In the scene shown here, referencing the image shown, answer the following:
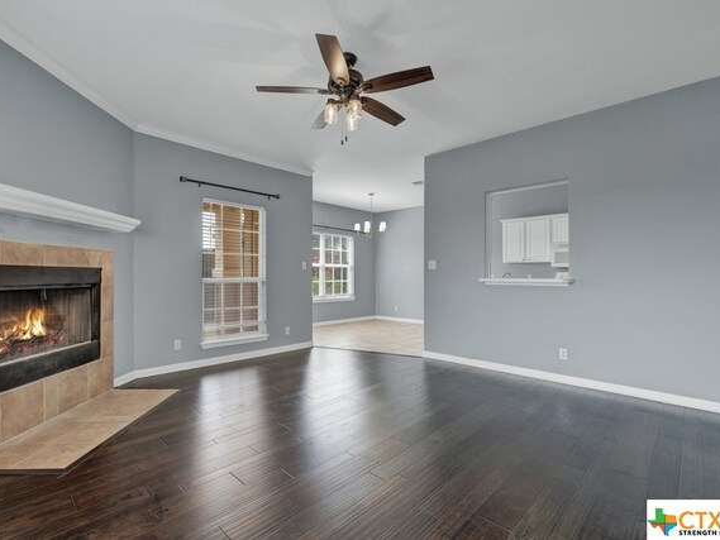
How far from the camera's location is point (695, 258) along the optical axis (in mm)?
3174

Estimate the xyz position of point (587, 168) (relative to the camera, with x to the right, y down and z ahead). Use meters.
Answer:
(2.40, -1.07, 3.77)

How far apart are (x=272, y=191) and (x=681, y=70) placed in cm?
470

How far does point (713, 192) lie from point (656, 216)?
1.37 ft

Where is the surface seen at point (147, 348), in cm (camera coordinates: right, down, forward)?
(-248, 91, 417)

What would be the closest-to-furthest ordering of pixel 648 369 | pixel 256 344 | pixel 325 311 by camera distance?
1. pixel 648 369
2. pixel 256 344
3. pixel 325 311

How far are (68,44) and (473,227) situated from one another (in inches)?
169

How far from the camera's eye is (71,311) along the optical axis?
10.7 feet

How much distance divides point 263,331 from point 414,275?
4.81 metres

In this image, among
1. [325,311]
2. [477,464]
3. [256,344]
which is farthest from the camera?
[325,311]

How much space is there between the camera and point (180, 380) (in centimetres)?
401

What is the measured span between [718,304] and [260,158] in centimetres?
534

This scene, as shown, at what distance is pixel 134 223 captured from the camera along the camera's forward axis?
3647mm

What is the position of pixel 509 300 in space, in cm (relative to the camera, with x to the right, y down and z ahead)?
(179, 37, 431)

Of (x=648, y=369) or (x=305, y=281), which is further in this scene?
(x=305, y=281)

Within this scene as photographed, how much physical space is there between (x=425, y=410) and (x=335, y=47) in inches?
111

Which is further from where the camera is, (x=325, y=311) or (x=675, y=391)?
(x=325, y=311)

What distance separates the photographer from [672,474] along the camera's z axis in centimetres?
211

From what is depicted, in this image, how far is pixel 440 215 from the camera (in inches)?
196

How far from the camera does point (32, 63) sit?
2.78 meters

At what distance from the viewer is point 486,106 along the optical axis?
3626 millimetres

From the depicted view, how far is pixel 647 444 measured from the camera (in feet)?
8.14
